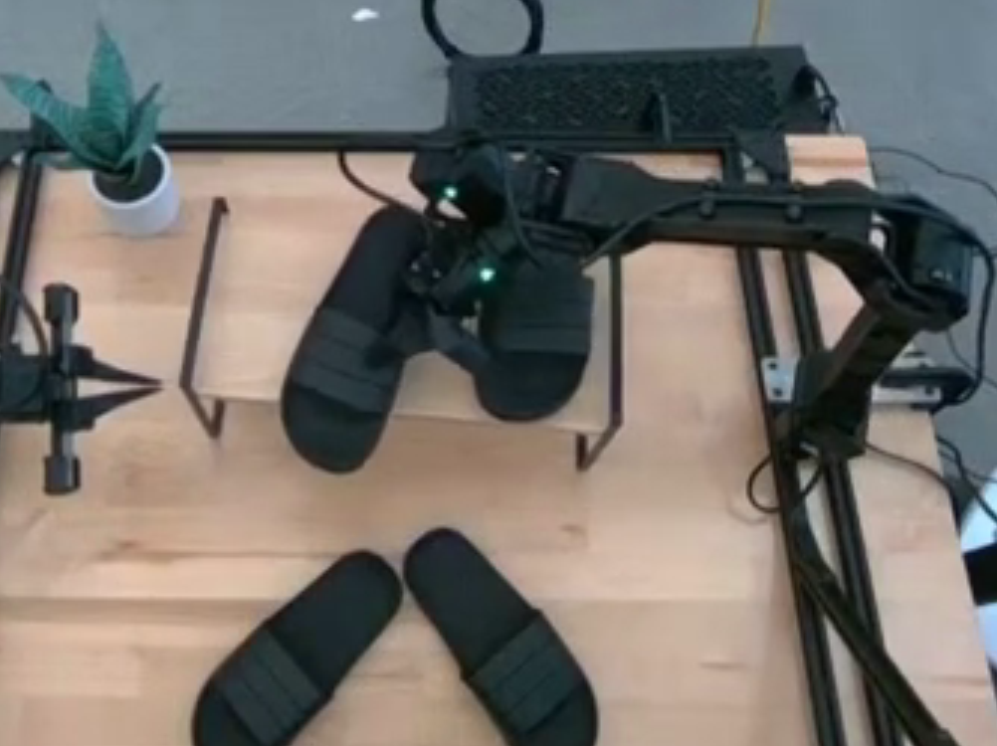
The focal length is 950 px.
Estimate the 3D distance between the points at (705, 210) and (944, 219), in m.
0.169
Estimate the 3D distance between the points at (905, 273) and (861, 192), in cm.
7.0
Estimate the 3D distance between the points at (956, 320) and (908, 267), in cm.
5.3
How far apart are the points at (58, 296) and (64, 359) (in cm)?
5.9
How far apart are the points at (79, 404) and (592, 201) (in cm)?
45.6
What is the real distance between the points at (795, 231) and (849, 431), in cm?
33.3
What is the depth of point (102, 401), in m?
0.824
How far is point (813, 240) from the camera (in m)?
0.676
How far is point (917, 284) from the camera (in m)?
0.671
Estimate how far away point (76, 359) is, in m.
0.811
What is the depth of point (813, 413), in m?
0.895
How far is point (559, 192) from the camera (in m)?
0.746
